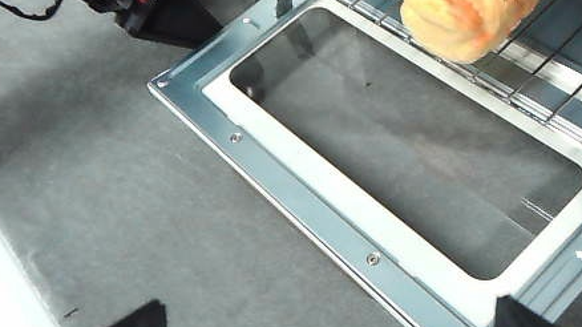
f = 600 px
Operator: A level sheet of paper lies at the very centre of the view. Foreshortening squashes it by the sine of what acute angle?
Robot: 54°
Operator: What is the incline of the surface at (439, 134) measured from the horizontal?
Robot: 1°
